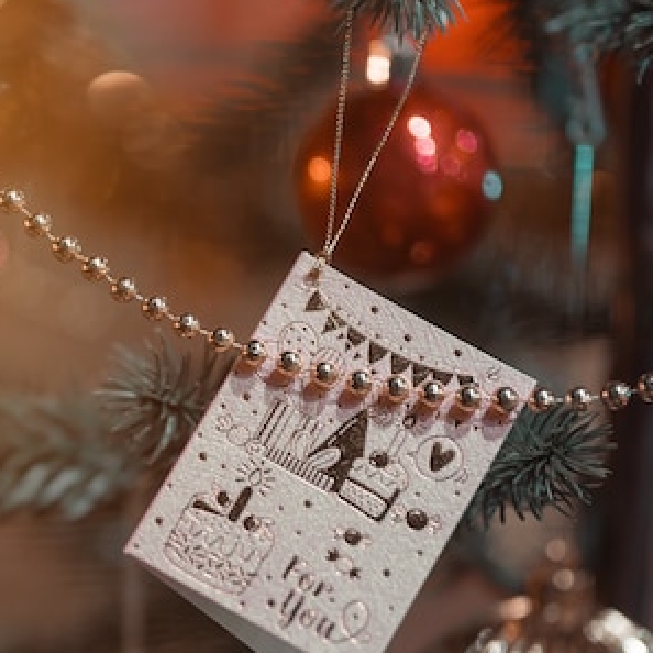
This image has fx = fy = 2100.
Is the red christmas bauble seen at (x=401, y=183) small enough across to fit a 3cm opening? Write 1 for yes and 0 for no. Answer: 0
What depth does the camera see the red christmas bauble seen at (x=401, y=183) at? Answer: 57.9cm
